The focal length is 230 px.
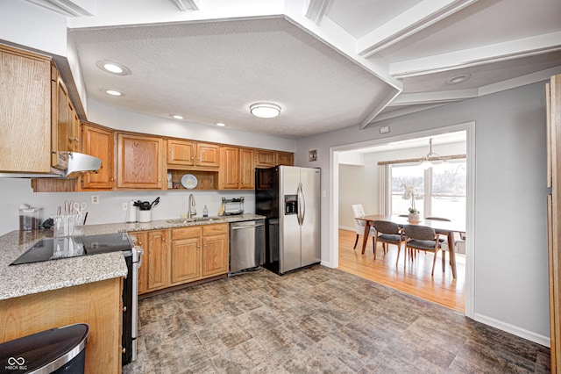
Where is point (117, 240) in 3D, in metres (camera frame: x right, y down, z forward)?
(-1.51, 0.50, 2.11)

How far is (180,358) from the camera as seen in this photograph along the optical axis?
1.85 meters

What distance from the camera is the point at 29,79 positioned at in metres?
1.27

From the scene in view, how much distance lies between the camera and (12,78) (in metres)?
1.23

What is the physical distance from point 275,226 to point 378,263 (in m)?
2.06

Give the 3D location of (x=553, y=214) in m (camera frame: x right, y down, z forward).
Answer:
(1.74, 0.18, 1.46)

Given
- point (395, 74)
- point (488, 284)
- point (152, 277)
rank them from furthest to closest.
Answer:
point (152, 277) → point (488, 284) → point (395, 74)

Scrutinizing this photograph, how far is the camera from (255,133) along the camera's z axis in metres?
4.11

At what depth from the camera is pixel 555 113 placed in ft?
4.70

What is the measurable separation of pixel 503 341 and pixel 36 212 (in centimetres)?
480

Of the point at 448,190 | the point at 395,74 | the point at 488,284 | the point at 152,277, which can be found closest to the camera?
the point at 395,74

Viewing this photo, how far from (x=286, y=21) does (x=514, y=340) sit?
3.24m

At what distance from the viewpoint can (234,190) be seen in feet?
12.9

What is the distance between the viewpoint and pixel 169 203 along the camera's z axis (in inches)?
139

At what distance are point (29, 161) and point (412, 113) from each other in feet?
11.7

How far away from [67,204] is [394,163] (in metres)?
6.67

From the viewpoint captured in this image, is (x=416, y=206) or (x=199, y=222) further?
(x=416, y=206)

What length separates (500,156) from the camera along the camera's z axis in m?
2.23

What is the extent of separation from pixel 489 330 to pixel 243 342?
7.80ft

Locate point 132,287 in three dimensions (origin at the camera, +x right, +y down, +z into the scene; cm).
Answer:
(-116, 79, 179)

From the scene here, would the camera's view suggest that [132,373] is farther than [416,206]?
No

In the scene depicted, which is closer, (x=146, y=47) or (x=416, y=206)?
(x=146, y=47)

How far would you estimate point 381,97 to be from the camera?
96.3 inches
